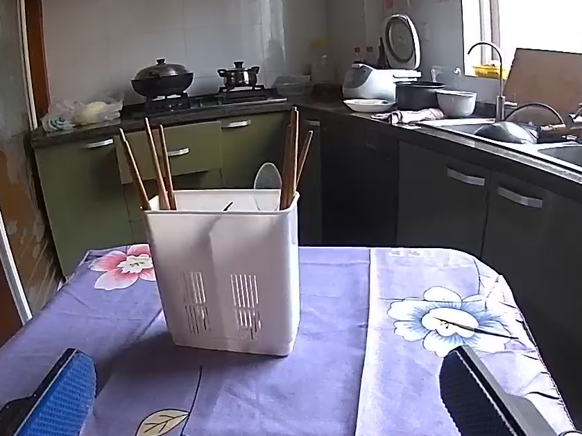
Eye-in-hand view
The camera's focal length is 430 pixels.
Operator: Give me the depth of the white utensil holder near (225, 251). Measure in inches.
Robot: 15.0in
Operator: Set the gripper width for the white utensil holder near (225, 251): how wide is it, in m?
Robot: 0.140m
